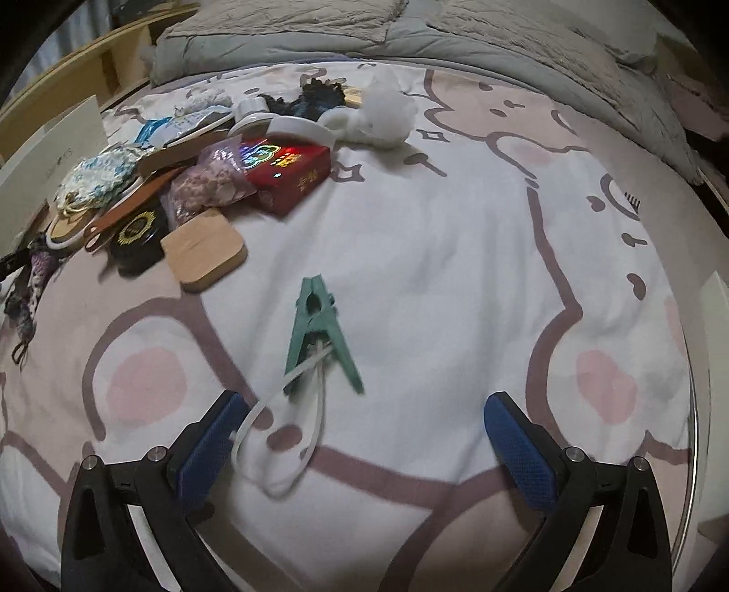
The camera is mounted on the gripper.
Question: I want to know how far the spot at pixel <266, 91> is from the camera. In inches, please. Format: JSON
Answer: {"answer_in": 11.2}

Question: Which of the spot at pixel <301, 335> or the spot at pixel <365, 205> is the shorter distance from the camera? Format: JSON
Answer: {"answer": "spot at pixel <301, 335>"}

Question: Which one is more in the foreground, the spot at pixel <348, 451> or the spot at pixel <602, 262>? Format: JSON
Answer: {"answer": "spot at pixel <348, 451>"}

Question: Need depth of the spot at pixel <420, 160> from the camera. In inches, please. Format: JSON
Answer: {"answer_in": 7.5}

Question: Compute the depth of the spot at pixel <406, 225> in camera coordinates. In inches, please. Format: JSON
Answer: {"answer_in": 6.0}

